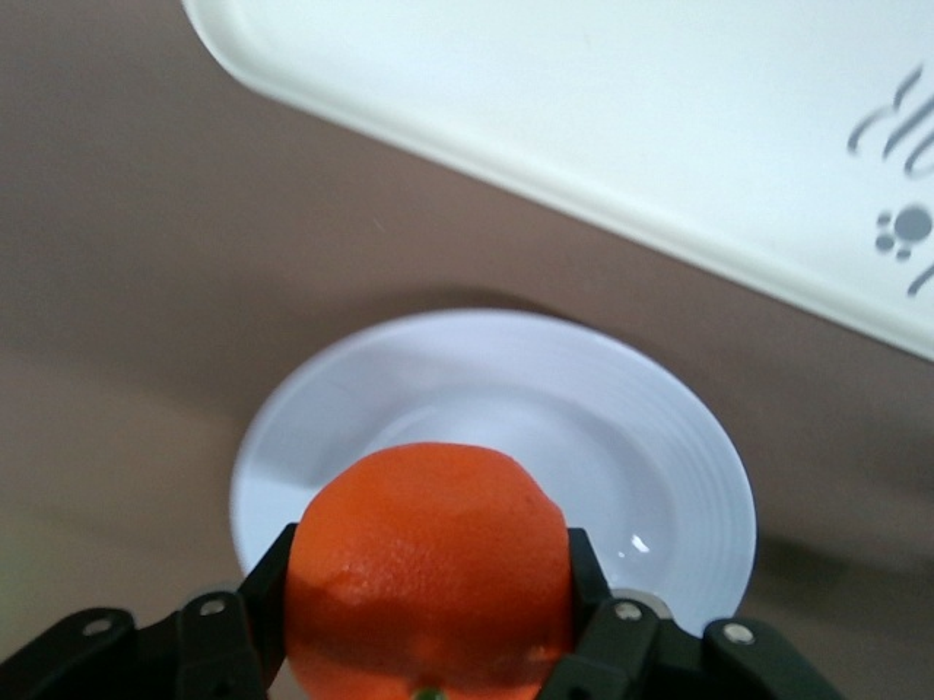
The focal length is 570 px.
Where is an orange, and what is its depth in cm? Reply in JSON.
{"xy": [429, 575], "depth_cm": 11.3}
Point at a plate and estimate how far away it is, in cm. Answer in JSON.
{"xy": [639, 467], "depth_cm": 24.0}
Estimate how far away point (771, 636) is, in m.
0.103
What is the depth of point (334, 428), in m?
0.236
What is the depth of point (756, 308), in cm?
22.4
